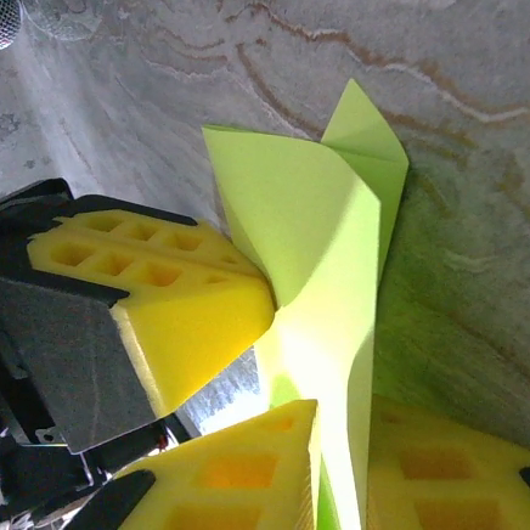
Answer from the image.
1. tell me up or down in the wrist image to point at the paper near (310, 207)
up
